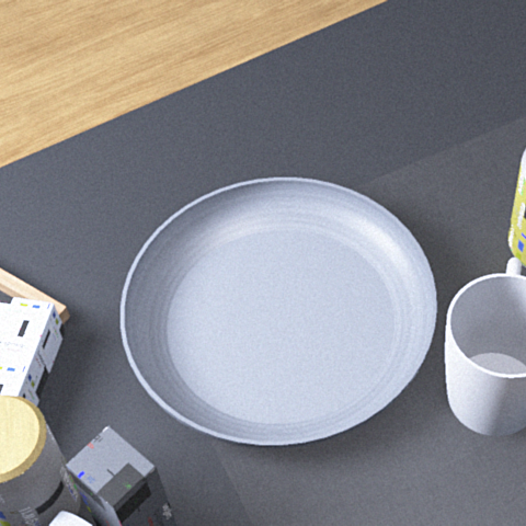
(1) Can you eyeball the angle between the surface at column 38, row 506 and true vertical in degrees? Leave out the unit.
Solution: 0
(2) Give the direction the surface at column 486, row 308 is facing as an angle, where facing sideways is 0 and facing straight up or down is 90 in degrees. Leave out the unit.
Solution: 3
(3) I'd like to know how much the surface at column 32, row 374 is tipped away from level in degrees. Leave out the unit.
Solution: 89
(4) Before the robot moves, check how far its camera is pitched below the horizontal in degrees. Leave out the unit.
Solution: 55
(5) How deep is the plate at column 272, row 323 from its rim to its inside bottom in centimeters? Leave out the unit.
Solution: 3
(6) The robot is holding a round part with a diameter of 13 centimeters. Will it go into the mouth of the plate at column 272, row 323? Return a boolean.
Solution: true
